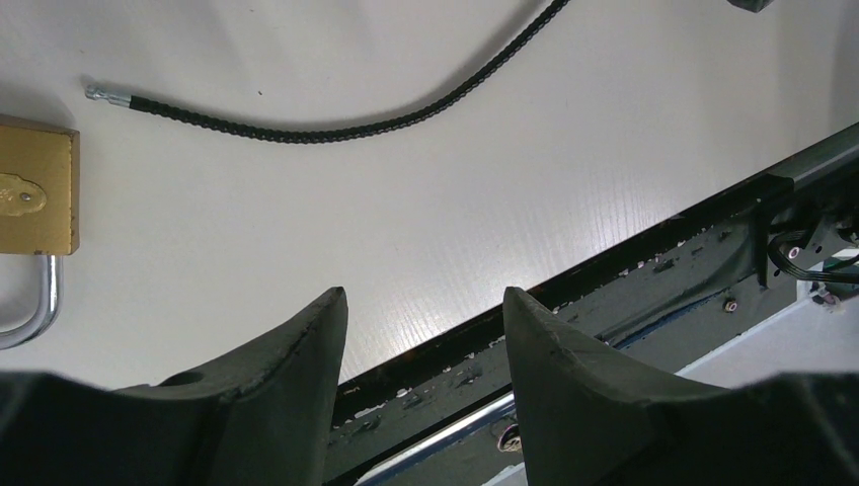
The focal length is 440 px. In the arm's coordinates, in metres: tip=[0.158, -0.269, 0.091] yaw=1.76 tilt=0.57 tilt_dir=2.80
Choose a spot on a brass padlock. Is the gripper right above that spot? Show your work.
Brass padlock: at (40, 147)
Going straight down, the gripper lands at: (375, 218)
Gap right in the image ≈ -0.125 m
Gap up in the image ≈ 0.046 m
Image right, in the arm's axes = (cos(yaw), sin(yaw)) = (cos(1.76), sin(1.76)) = (-0.188, 0.982)
Image up, in the arm's axes = (-sin(yaw), cos(yaw)) = (-0.982, -0.188)
Move = gap right × image right + gap up × image up = -0.125 × (-0.188, 0.982) + 0.046 × (-0.982, -0.188) = (-0.022, -0.131) m
Goal = tip + move = (0.158, -0.269) + (-0.022, -0.131) = (0.136, -0.400) m
Distance to move = √((-0.022)² + (-0.131)²) = 0.133 m
Lined up (within 0.02 m)? 0.133 ≥ 0.02, so no
